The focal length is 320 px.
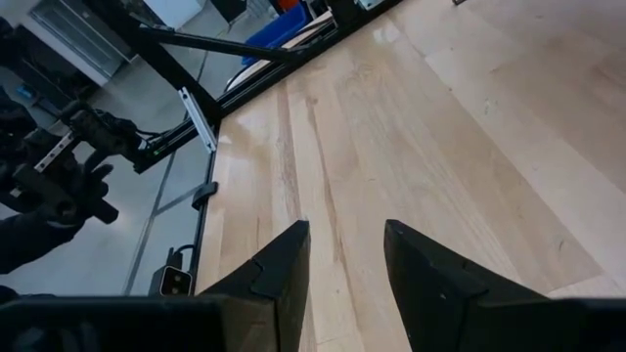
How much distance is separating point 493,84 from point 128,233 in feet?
9.522

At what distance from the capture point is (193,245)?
50.2 cm

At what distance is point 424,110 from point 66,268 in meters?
3.543

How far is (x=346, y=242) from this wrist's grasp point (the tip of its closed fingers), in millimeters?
248

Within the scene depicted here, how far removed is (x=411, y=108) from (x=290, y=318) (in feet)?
1.294

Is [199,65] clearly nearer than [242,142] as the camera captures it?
No

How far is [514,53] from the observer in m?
0.376

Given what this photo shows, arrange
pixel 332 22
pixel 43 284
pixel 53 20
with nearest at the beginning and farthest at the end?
1. pixel 332 22
2. pixel 43 284
3. pixel 53 20

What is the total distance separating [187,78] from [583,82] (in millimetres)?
655

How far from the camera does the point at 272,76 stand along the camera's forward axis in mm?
684

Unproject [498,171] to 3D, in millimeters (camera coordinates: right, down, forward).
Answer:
(177, -7, 303)

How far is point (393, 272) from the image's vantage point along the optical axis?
9.4 cm

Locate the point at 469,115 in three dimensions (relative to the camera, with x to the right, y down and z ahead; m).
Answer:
(0.177, -0.072, 0.360)

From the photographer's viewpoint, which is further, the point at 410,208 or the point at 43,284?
the point at 43,284

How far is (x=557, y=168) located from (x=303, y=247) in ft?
0.949

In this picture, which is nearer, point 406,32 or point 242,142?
point 406,32

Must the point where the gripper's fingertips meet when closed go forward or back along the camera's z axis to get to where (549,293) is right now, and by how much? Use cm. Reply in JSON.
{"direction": "forward", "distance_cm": 12.0}

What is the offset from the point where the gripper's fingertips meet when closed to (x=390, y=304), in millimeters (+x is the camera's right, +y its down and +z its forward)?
(59, 95, 178)

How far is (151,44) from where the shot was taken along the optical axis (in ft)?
1.992

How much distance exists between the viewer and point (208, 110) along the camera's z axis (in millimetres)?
721

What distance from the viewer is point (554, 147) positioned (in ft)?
0.944

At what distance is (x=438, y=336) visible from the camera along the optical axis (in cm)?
6.9

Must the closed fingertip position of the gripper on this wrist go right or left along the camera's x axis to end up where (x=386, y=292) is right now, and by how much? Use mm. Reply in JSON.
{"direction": "right", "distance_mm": 57}

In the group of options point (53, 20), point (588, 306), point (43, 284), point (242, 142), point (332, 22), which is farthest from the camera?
point (53, 20)

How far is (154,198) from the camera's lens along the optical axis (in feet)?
9.057

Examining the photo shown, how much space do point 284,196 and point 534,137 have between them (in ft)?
0.998

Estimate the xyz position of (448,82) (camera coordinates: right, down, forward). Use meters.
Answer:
(0.174, -0.125, 0.409)
